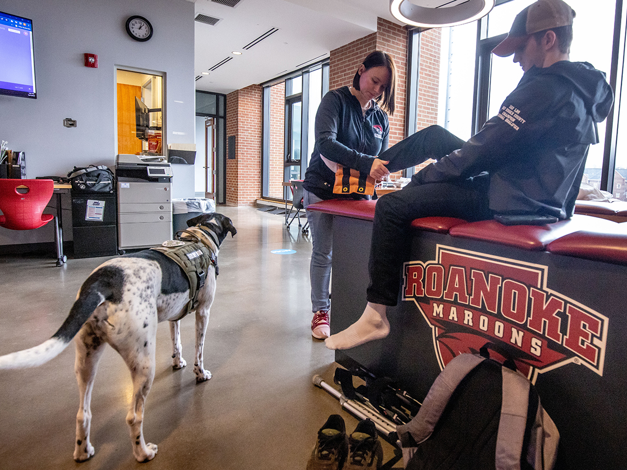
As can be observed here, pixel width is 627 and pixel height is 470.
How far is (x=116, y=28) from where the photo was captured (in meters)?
4.89

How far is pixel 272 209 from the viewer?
9.98 metres

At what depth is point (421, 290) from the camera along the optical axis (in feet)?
4.45

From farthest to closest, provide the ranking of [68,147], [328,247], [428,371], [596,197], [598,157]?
[68,147]
[598,157]
[596,197]
[328,247]
[428,371]

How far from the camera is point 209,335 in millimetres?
2365

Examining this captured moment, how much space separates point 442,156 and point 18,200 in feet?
12.0

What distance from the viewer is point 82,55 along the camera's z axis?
15.6 ft

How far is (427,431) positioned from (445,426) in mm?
56

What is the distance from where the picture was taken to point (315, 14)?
5.61m

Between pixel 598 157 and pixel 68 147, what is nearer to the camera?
pixel 598 157

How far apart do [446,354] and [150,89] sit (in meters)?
6.90

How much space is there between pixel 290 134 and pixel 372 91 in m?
8.50

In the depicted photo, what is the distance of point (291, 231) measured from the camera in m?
6.67

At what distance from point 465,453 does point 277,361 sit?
1153 millimetres

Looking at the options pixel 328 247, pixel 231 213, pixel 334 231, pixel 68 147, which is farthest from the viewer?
pixel 231 213

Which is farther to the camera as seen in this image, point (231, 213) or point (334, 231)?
point (231, 213)

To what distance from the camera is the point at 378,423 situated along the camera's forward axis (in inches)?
55.2

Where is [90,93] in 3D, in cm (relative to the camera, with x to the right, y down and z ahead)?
(-258, -165, 483)

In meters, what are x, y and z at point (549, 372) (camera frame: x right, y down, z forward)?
(0.63, 0.37, 0.99)

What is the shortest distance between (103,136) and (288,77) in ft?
17.9

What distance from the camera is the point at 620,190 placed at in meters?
3.72

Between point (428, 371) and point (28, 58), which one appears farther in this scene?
point (28, 58)

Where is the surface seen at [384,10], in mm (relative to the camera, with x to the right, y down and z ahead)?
(1019, -3190, 5513)
